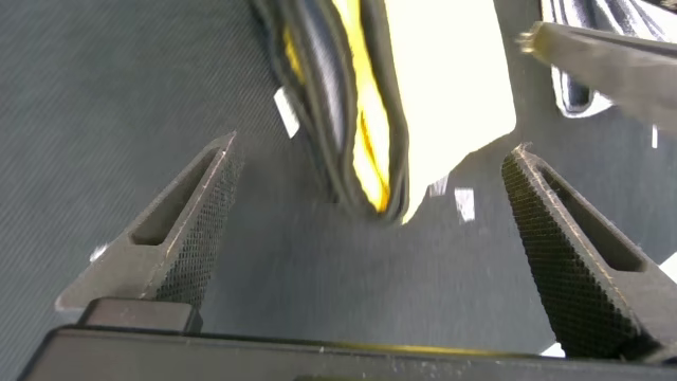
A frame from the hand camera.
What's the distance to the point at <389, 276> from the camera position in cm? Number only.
22.9

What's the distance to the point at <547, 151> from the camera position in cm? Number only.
31.3

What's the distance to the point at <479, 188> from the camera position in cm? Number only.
26.9

